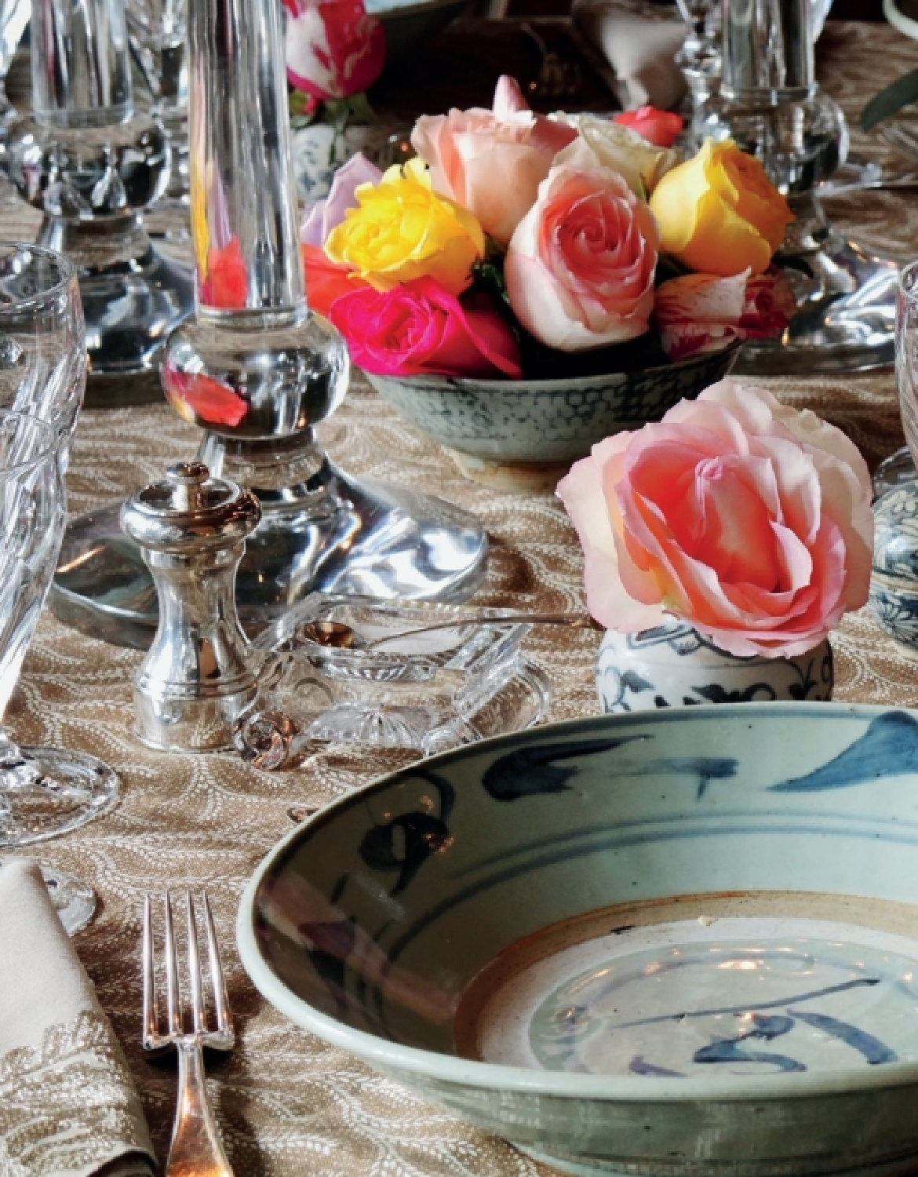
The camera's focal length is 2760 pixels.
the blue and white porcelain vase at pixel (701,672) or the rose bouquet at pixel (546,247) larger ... rose bouquet
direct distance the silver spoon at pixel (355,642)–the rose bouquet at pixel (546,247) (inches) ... 7.3
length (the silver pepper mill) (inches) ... 3.8
